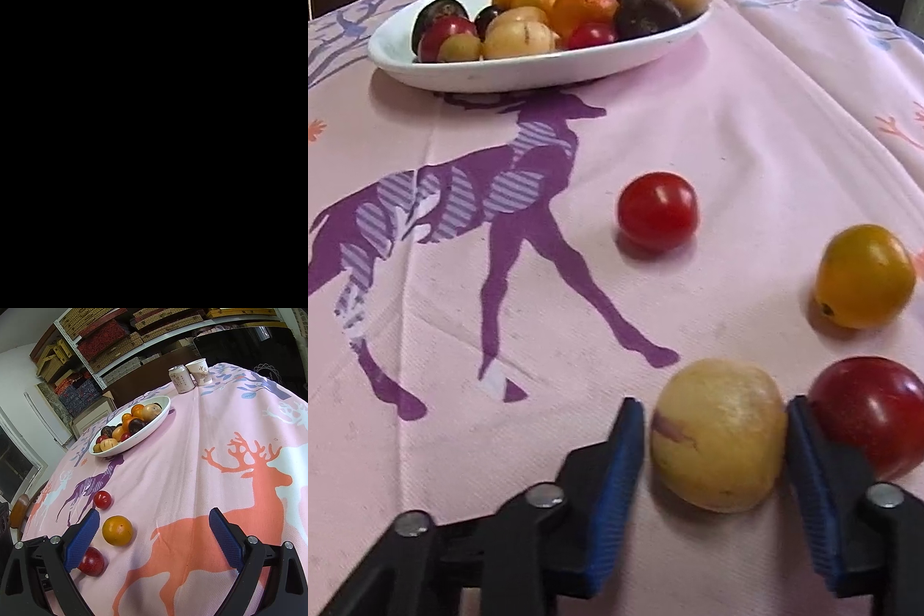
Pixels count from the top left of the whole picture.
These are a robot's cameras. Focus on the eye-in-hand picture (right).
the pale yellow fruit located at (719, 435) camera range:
0.090 meters.
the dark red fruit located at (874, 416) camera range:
0.091 meters.
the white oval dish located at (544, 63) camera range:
0.206 meters.
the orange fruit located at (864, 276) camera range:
0.127 meters.
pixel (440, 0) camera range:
0.252 meters.
